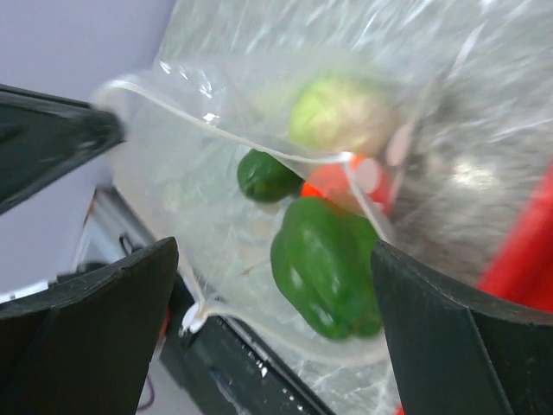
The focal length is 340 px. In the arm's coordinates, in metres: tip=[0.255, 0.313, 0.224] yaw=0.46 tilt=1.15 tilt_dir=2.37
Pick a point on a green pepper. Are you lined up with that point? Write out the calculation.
Green pepper: pixel (321, 246)
Spot straight below the gripper: (342, 251)
Error right in the image ≈ -0.011 m
Error up in the image ≈ 0.003 m
Image right, in the arm's axes = (cos(yaw), sin(yaw)) = (cos(0.46), sin(0.46)) = (0.896, 0.444)
Image up, in the arm's axes = (-sin(yaw), cos(yaw)) = (-0.444, 0.896)
Move = error right · image right + error up · image up = -0.011 · (0.896, 0.444) + 0.003 · (-0.444, 0.896) = (-0.011, -0.002) m
Target = tip + move = (0.255, 0.313) + (-0.011, -0.002) = (0.244, 0.311) m
Distance to move = √((-0.011)² + (-0.002)²) = 0.011 m
Lined up (within 0.02 m)? 0.011 < 0.02, so yes
